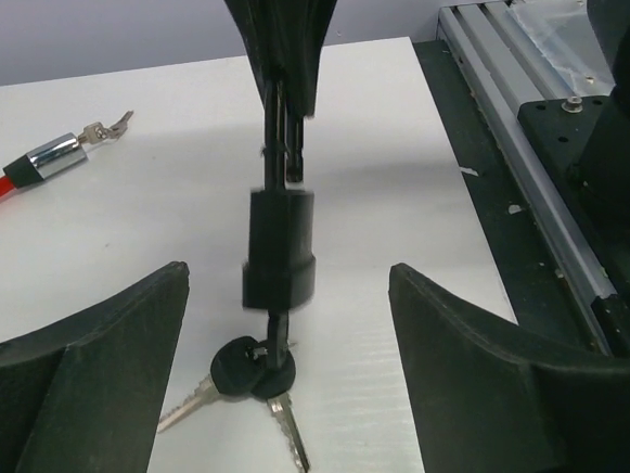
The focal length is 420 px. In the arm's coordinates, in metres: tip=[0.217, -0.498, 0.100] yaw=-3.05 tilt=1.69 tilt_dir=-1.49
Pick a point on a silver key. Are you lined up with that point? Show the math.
Silver key: pixel (279, 405)
Where the gripper would land if it went straight down: (292, 294)
Gap right in the picture ≈ -0.016 m
Gap up in the picture ≈ -0.011 m
Picture right, in the arm's axes = (cos(yaw), sin(yaw)) = (cos(-3.05), sin(-3.05)) = (-0.996, -0.091)
Picture up, in the arm's axes = (-sin(yaw), cos(yaw)) = (0.091, -0.996)
Move = gap right × picture right + gap up × picture up = -0.016 × (-0.996, -0.091) + (-0.011) × (0.091, -0.996) = (0.015, 0.012) m
New position = tip + move = (0.217, -0.498) + (0.015, 0.012) = (0.232, -0.486) m
Distance to move = √(0.015² + 0.012²) = 0.019 m
Lined up (within 0.02 m)? 0.019 < 0.02, so yes
